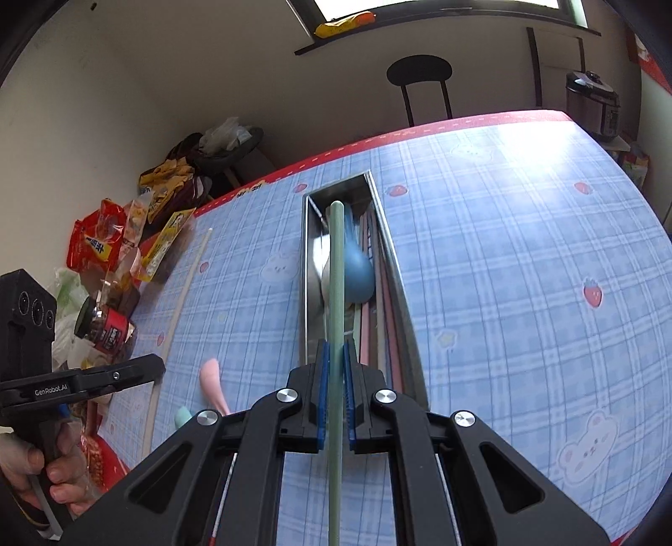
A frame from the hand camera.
Q: In the actual world, the surface at <485, 315> is how far from the surface at <234, 437>? Tell me briefly.
A: Estimated: 21.3 cm.
Q: Distance, the surface at <321, 63> to the surface at <490, 142>? Tell me briefly.
A: ~89.8 cm
Q: Between the surface at <544, 345> and the surface at <156, 236>, what's the distance? Tell me briefly.
A: Roughly 94.0 cm.
Q: The surface at <490, 142> farther than the surface at <234, 437> by? Tell me briefly.
A: Looks like 24.3 cm.
Q: In this photo, does the surface at <544, 345> lie less than 6 cm from the point the shot was taken from?
A: no
Q: Give the depth of the surface at <321, 63> relative to the camera. Tell me briefly.
A: 80.0 cm from the camera.
